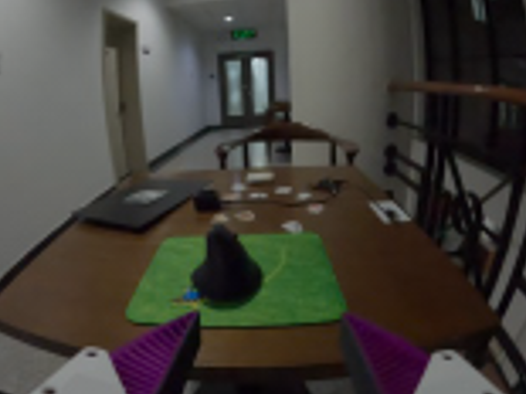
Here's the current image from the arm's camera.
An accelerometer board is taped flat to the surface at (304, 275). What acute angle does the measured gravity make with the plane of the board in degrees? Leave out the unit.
89
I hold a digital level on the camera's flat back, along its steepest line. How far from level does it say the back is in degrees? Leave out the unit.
69
